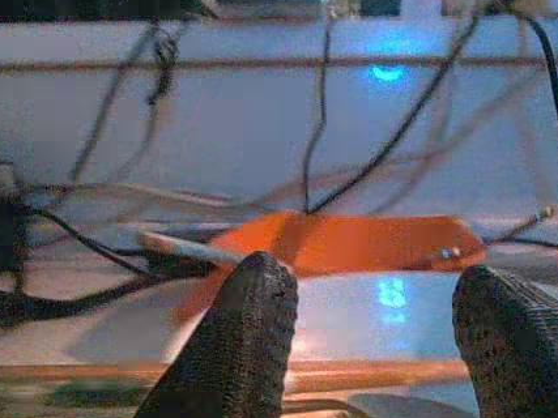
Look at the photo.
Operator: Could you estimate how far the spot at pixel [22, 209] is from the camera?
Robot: 55.3 cm, roughly.
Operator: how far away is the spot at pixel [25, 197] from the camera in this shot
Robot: That's 57.2 cm.
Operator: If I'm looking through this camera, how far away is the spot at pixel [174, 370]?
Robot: The depth is 7.1 cm.
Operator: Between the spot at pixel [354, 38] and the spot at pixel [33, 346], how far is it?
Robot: Around 37.8 cm.
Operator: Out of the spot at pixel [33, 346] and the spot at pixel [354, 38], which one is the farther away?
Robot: The spot at pixel [354, 38] is deeper.
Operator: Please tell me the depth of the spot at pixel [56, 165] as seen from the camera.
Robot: 57.2 cm, roughly.
